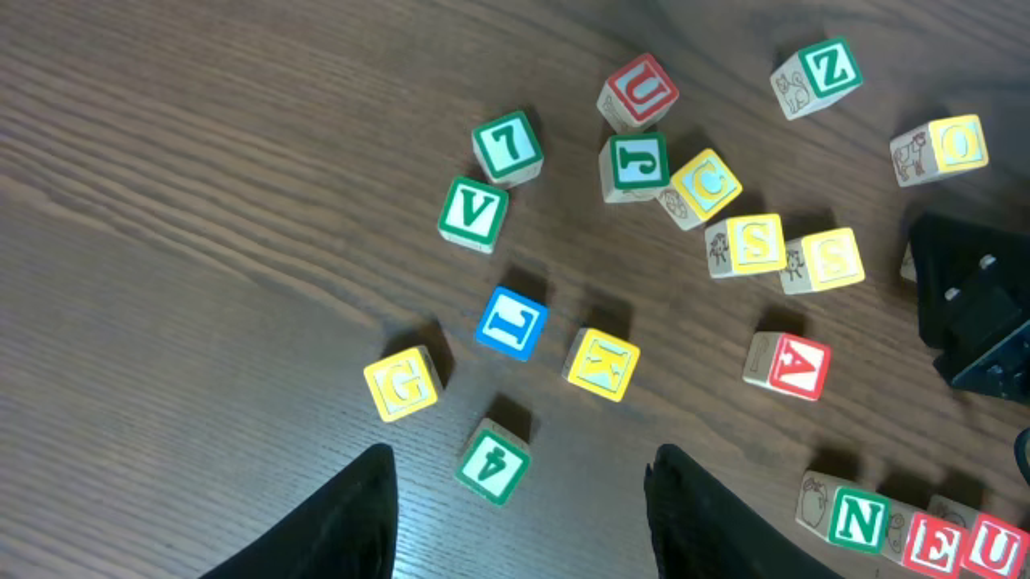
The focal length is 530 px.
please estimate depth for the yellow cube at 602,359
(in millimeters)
268mm

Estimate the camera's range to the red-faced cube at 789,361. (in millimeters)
273mm

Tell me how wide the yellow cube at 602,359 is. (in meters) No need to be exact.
0.03m

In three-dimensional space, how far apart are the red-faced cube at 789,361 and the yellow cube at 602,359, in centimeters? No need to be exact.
10cm

